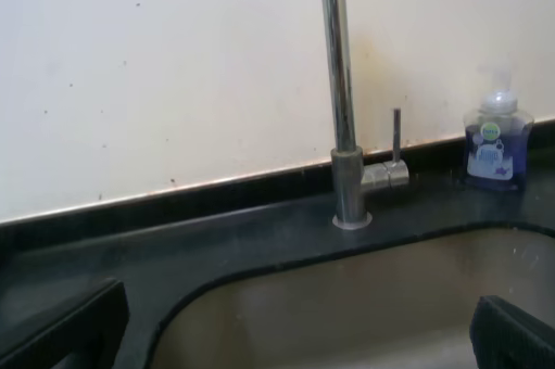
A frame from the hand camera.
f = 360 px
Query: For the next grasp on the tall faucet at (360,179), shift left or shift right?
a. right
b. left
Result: a
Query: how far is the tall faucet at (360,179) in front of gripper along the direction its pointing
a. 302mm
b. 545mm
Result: a
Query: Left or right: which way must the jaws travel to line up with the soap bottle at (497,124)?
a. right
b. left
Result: a
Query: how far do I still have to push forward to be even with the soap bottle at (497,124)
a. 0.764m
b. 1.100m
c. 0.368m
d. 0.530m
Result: c
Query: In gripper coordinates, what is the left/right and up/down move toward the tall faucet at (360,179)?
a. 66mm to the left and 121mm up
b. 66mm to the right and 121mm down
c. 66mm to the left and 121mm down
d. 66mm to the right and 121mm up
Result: b
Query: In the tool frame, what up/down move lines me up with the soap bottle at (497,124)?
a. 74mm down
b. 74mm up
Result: a
